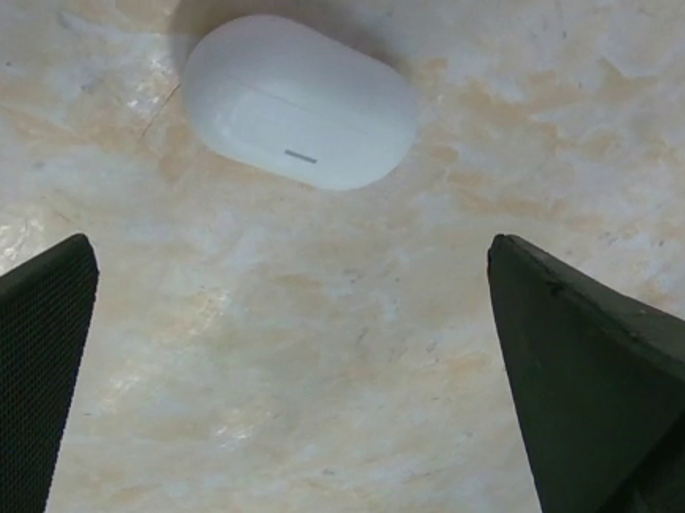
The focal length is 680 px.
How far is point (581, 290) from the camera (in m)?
0.109
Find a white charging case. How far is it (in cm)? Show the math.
Location: (301, 107)
Edge pixels: (186, 64), (413, 140)
Span in the image = √((413 − 186)² + (140 − 64)²) = 239 px
Real span ≈ 6.4 cm
Depth = focal length × real span / span in the image = 680 × 6.4 / 239 = 18.2 cm
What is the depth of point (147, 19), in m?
0.168
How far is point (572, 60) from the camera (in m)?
0.210
